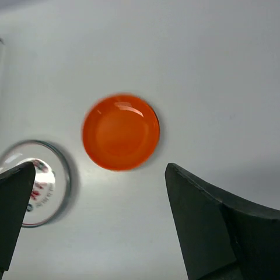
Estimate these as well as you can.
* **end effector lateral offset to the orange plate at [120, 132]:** right 0.030 m
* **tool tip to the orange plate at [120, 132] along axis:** 0.226 m
